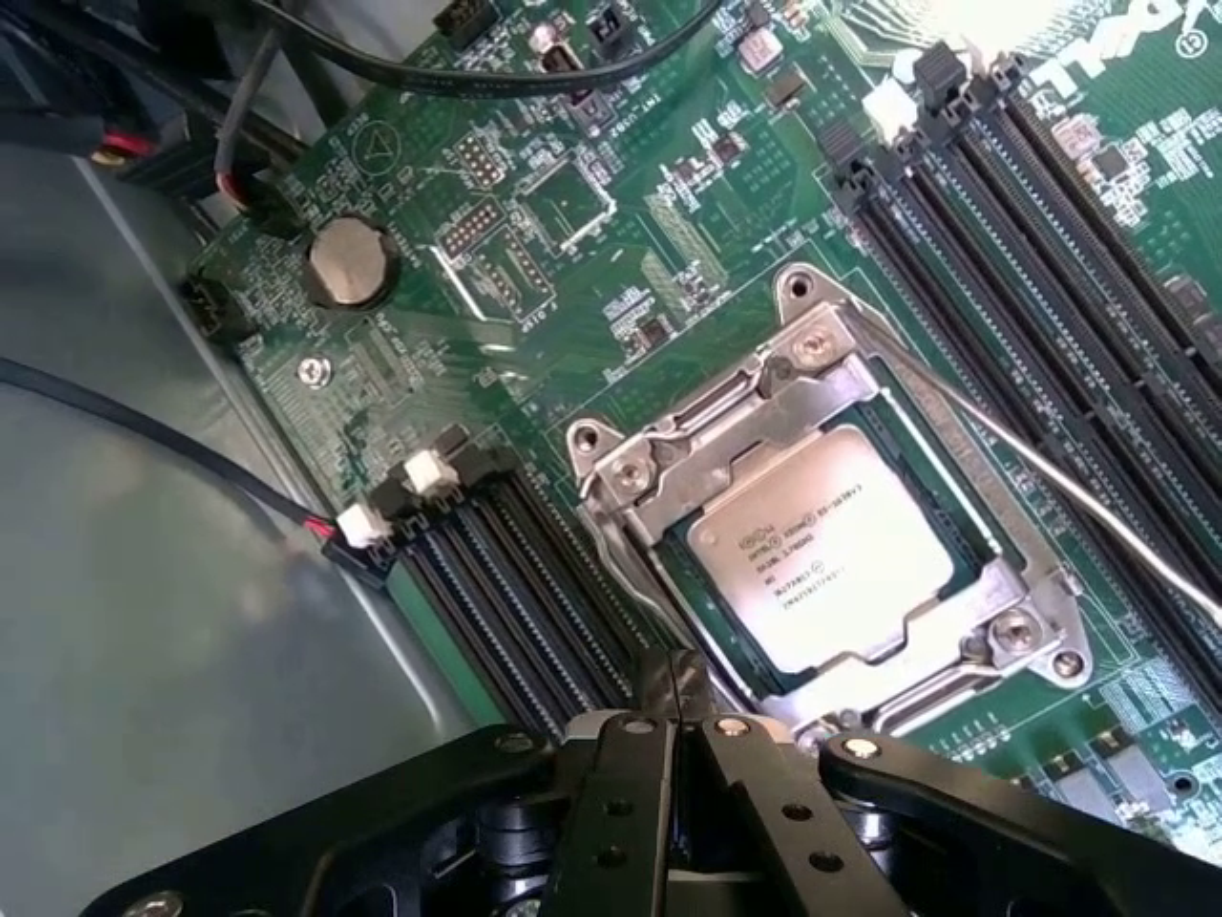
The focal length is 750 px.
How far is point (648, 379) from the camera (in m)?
0.165
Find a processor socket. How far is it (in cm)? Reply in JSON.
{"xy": [821, 535], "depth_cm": 15.1}
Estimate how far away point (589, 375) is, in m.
0.168
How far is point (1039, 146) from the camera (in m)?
0.141
